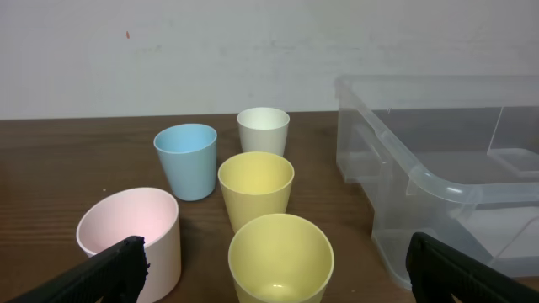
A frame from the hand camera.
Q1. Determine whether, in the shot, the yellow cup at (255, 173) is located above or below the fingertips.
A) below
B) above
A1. B) above

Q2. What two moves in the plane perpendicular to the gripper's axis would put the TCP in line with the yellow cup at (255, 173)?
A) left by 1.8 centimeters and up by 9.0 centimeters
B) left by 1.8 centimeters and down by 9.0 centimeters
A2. B) left by 1.8 centimeters and down by 9.0 centimeters

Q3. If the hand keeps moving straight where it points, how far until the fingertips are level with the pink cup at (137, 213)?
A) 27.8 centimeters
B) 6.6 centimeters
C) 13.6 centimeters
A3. C) 13.6 centimeters

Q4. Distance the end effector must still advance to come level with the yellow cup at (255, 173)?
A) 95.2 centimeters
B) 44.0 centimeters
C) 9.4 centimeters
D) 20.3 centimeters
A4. D) 20.3 centimeters

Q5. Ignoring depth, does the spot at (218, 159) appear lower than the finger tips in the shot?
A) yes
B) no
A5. B) no

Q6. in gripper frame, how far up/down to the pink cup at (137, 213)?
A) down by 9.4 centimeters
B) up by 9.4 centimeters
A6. A) down by 9.4 centimeters

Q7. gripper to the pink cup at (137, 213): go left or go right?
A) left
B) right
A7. A) left

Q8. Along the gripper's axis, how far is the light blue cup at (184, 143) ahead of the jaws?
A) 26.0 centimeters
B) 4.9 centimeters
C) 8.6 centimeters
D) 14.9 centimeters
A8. A) 26.0 centimeters

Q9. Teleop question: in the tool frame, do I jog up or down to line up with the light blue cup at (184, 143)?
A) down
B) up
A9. A) down

